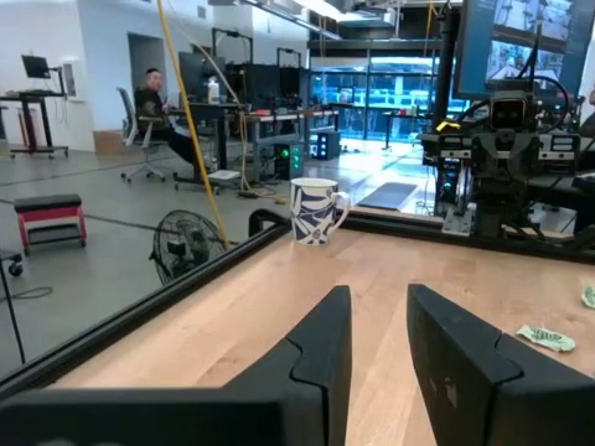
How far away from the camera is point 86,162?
5692 millimetres

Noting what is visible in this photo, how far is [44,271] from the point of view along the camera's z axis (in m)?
2.69

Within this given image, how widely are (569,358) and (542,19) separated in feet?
3.94

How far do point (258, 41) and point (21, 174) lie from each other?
3.34 m

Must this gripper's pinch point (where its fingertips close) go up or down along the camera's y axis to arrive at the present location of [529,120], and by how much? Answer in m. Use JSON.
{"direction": "up", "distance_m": 0.166}

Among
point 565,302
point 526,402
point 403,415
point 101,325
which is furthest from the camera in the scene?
point 565,302

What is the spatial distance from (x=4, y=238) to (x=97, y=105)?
11.114 feet

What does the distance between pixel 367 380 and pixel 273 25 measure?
18.877 ft

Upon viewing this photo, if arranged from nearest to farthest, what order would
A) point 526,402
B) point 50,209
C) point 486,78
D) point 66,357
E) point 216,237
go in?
point 526,402
point 66,357
point 486,78
point 216,237
point 50,209

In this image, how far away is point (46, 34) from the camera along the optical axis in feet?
17.84

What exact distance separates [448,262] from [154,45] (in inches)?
259.07

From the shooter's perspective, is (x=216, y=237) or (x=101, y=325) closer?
(x=101, y=325)

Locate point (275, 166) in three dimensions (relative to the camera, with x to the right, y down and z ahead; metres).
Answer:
(-0.230, -0.633, 4.565)

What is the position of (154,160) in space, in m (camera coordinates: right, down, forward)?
(-1.987, -0.878, 5.860)

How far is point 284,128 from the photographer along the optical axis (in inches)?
185.88

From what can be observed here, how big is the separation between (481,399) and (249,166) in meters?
4.38

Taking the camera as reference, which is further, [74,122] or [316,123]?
[74,122]

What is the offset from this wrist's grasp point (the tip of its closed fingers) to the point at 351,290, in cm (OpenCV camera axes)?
(5.1, 7.0, 42.3)

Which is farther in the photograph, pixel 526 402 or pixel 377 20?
pixel 377 20

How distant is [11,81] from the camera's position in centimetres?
540.5

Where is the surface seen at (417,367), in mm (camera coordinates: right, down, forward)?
(29, 34, 93)

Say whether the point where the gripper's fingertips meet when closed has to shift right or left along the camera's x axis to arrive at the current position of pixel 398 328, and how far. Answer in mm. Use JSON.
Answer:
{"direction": "right", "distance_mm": 92}

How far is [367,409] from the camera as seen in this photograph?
319 mm

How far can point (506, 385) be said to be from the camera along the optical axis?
54 mm

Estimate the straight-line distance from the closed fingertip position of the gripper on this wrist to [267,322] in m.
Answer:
0.36

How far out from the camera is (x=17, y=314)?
2182 mm

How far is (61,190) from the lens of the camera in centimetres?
446.9
